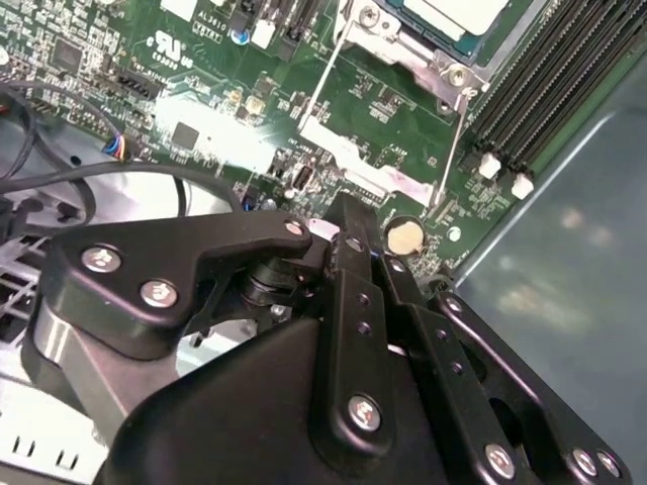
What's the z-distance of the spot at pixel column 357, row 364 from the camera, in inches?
2.9 in, roughly.
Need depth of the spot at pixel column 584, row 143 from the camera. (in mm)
Its depth is about 188 mm.
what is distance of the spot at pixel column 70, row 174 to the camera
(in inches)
Its depth is about 7.3 in.
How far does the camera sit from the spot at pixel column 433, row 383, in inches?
Depth: 3.2 in.
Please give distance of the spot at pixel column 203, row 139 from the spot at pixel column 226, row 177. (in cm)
The distance is about 2.1 cm.
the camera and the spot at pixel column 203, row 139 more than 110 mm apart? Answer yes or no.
yes
